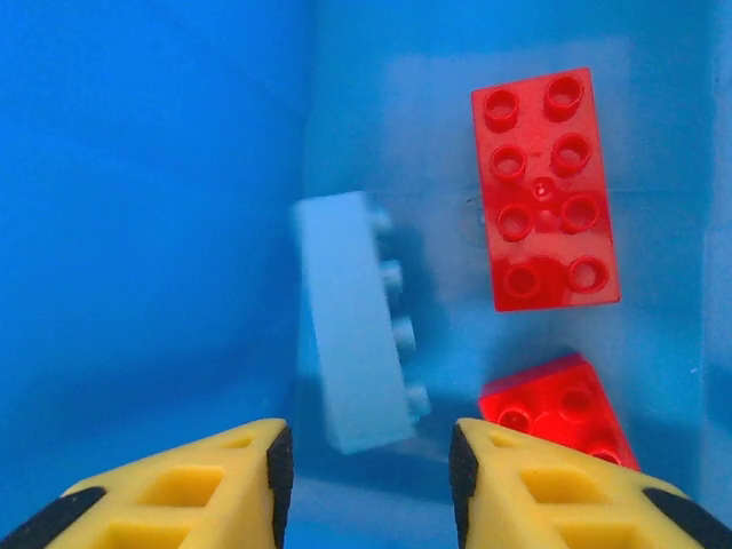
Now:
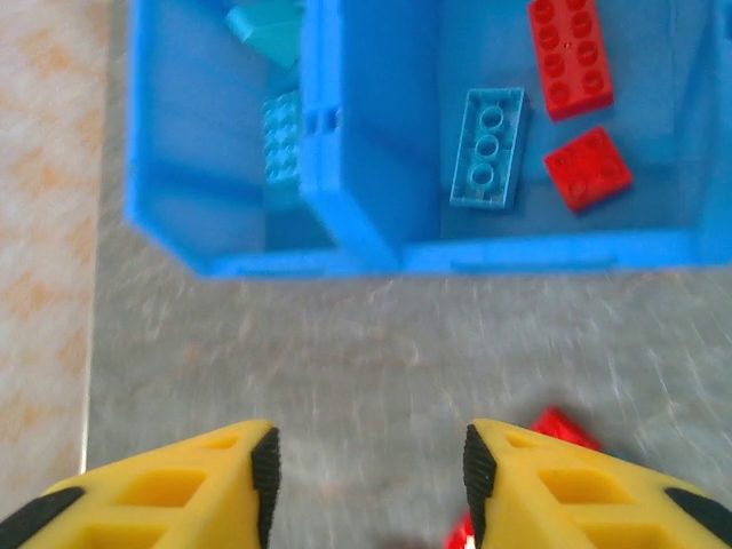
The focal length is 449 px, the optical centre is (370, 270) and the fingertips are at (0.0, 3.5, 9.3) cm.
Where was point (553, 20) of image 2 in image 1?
[516, 132]
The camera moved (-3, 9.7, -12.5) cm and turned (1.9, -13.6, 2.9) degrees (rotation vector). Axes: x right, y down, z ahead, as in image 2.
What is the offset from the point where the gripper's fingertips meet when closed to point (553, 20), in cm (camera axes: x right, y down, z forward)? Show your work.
Same point in image 1: (516, 132)
Lens distortion: small
Corrected for the turn = (516, 132) rotated by (-1.9, 13.6, -2.9) degrees = (636, 123)
Shift in y = 123 - 20 = 103 px
Pixels from centre = 123 - 270 = -147 px
Depth = (focal length * move down - pixels from centre * move ahead) / shift = (449 * 9.7 - (-147) * (-12.5)) / 103 = (4355.3 - 1837.5) / 103 = 2517.8 / 103 = 24.4 cm
Right of the camera ≈ 10.1 cm
Down from the camera ≈ -13.8 cm
Offset = (right, down, depth) - fingertips = (10.1, -13.8, 24.4) - (0.0, 3.5, 9.3) = (10.1, -17.3, 15.1) cm
Between the fingers? no
